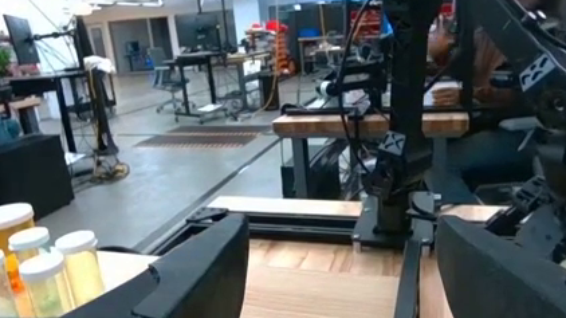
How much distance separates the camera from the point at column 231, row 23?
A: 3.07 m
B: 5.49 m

B

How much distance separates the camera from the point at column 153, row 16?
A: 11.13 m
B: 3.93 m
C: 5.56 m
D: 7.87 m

C

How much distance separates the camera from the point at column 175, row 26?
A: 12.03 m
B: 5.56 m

B

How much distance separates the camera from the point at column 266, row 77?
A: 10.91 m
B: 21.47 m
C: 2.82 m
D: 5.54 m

D

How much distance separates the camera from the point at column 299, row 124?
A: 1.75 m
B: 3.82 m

A

